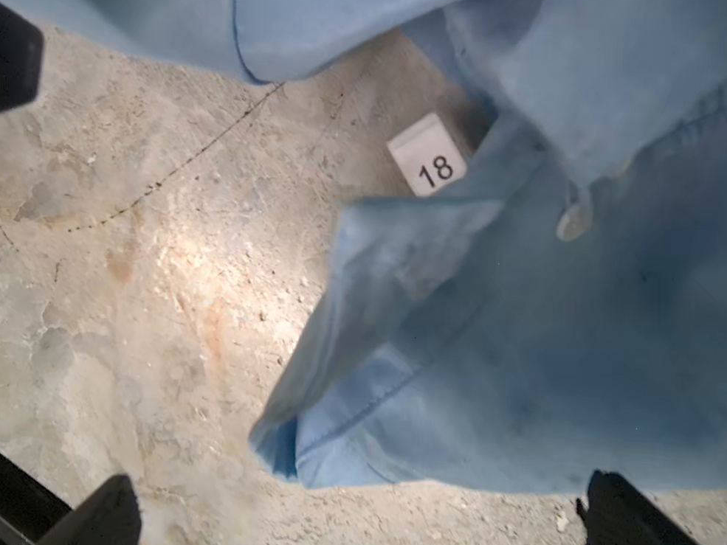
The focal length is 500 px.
Query: Tell me the distance from the camera to point x=49, y=304. Use cm. Reply in plain English.
Result: Point x=49, y=304 appears at a camera distance of 19.3 centimeters.
Query: Give me the range from the camera to point x=405, y=161. Use cm. Reply in plain English.
Result: From the lens, point x=405, y=161 is about 14.8 centimeters away.
Query: Depth reading at point x=570, y=77 in cm? Reply in plain English.
Result: The camera sees point x=570, y=77 at a depth of 8.9 centimeters.
Query: How far from the camera would you say point x=153, y=453 is in cm? Reply in plain English.
Result: The z-distance from the camera to point x=153, y=453 is 20.2 centimeters.
Query: Compute the depth of point x=212, y=209 in camera coordinates. Use cm. Reply in plain English.
Result: The z-distance from the camera to point x=212, y=209 is 17.6 centimeters.
Query: Point x=455, y=88 or point x=135, y=235, which one's closer? Reply in plain English.
Result: Of point x=135, y=235 and point x=455, y=88, the camera is closer to point x=455, y=88.
Query: Straight-line distance, point x=570, y=77 to point x=455, y=88 in cm? Reply in plain English.
Result: As the crow flies, point x=570, y=77 to point x=455, y=88 is 7.1 centimeters.
